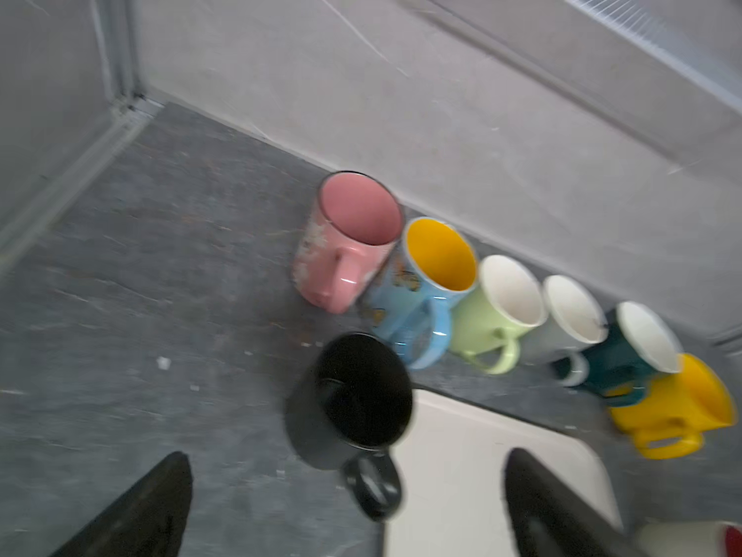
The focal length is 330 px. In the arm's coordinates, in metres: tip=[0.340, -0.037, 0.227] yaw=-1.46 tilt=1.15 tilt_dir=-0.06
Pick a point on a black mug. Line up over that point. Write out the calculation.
Black mug: pixel (350, 400)
Spot straight below the gripper: (244, 528)
Error right in the image: about 0.082 m
Error up in the image: about 0.097 m
Image right, in the arm's axes = (cos(yaw), sin(yaw)) = (cos(-1.46), sin(-1.46)) = (0.111, -0.994)
Image up, in the arm's axes = (-sin(yaw), cos(yaw)) = (0.994, 0.111)
Move = error right * image right + error up * image up = 0.082 * (0.111, -0.994) + 0.097 * (0.994, 0.111) = (0.106, -0.071) m
Target = tip + move = (0.340, -0.037) + (0.106, -0.071) = (0.446, -0.108) m
Length of the move = sqrt(0.106^2 + (-0.071)^2) = 0.128 m
Already lined up (within 0.02 m)? 0.128 >= 0.02, so no
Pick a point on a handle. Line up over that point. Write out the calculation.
Handle: pixel (346, 278)
Spot straight below the gripper: (244, 528)
Error right in the image: about 0.039 m
Error up in the image: about 0.152 m
Image right, in the arm's axes = (cos(yaw), sin(yaw)) = (cos(-1.46), sin(-1.46)) = (0.111, -0.994)
Image up, in the arm's axes = (-sin(yaw), cos(yaw)) = (0.994, 0.111)
Move = error right * image right + error up * image up = 0.039 * (0.111, -0.994) + 0.152 * (0.994, 0.111) = (0.155, -0.022) m
Target = tip + move = (0.340, -0.037) + (0.155, -0.022) = (0.495, -0.059) m
Length of the move = sqrt(0.155^2 + (-0.022)^2) = 0.157 m
Already lined up (within 0.02 m)? 0.157 >= 0.02, so no
